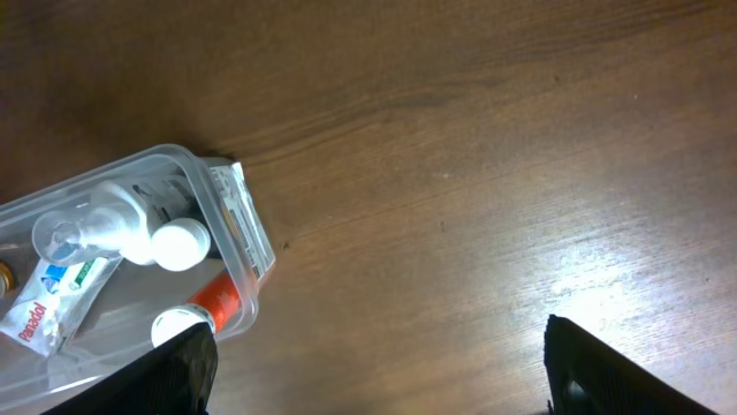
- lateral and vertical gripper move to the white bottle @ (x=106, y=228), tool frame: Left: 15.0 centimetres, down: 3.0 centimetres
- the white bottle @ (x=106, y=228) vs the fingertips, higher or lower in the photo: Higher
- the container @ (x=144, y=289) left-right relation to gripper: Left
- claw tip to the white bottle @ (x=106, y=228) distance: 19.3 centimetres
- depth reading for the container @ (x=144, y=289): 35.5 centimetres
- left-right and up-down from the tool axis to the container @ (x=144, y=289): Left: 21.2 centimetres, down: 14.9 centimetres
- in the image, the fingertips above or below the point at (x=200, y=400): Above
